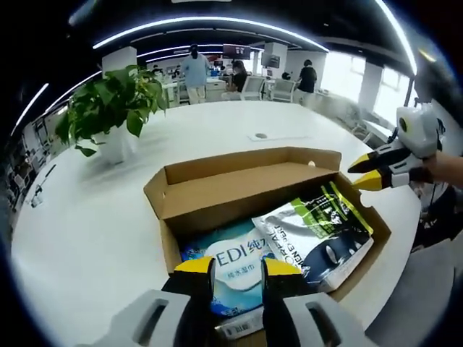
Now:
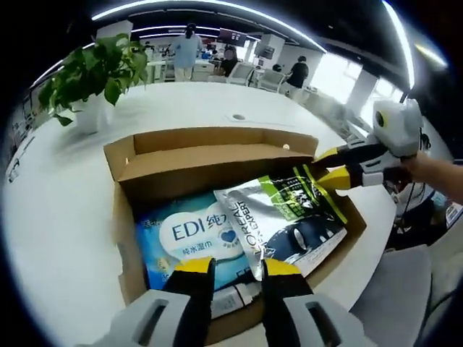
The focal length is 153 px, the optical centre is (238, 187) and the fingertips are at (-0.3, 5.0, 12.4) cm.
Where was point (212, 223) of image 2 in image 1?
[252, 247]
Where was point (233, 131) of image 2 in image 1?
[259, 153]
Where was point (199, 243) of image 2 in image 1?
[242, 267]
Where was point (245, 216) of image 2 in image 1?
[282, 239]
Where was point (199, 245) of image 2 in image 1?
[242, 268]
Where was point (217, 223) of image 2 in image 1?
[257, 247]
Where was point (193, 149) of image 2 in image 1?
[224, 176]
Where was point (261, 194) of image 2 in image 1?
[294, 216]
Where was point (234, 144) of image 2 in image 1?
[261, 167]
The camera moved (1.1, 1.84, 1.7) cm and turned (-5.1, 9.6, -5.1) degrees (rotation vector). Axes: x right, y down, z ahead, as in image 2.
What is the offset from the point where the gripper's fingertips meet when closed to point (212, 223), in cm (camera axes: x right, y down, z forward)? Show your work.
Same point in image 1: (252, 247)
Lens distortion: too large to triangulate
Depth ≈ 16.9 cm
Right of the camera = (x - centre x) * depth / focal length = (212 - 238) * 16.9 / 153 = -2.9 cm
Down from the camera = (y - centre y) * depth / focal length = (223 - 187) * 16.9 / 153 = 4.0 cm
Offset = (right, down, depth) - fingertips = (-2.9, 4.0, 16.9) - (-0.3, 5.0, 12.4) = (-2.6, -1.0, 4.5) cm
Between the fingers? no
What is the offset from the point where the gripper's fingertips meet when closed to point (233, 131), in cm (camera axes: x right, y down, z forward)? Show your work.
Same point in image 1: (259, 153)
Lens distortion: small
Corrected for the turn = (259, 153) rotated by (5.1, -9.6, 5.1) degrees = (237, 140)
Parallax in y = 140 - 131 = 9 px, too small to triangulate
Depth ≈ 31.7 cm
Right of the camera ≈ -1.1 cm
Down from the camera ≈ -12.4 cm
Offset = (right, down, depth) - fingertips = (-1.1, -12.4, 31.7) - (-0.3, 5.0, 12.4) = (-0.8, -17.4, 19.3) cm
Between the fingers? no
